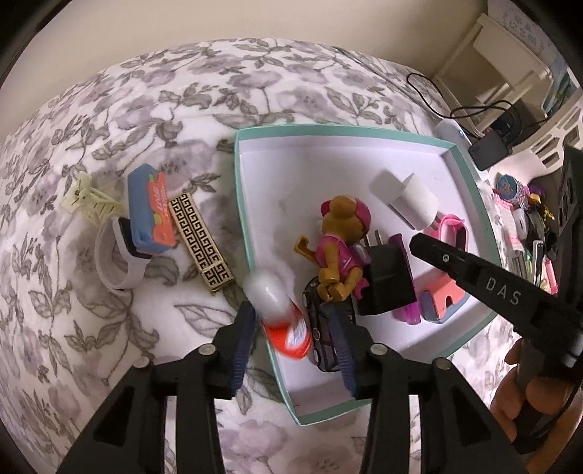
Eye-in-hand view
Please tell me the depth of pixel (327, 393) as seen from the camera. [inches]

5.9 in

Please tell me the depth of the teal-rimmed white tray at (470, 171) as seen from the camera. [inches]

8.4 in

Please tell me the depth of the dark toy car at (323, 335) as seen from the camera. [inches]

5.6 in

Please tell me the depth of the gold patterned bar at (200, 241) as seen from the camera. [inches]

5.9 in

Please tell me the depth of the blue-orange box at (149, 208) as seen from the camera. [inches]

5.2 in

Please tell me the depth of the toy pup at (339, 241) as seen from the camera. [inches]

5.7 in

